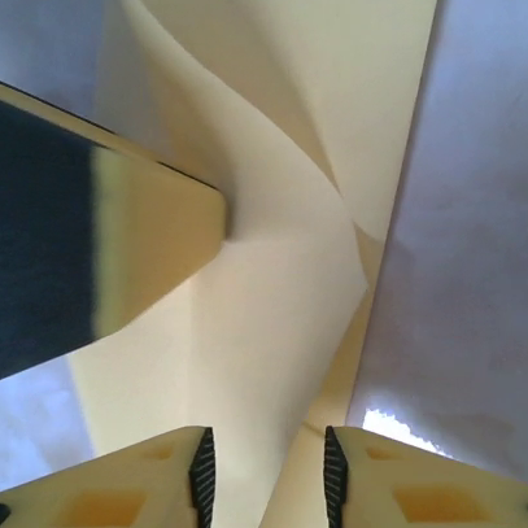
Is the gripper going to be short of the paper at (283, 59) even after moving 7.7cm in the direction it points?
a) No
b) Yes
a
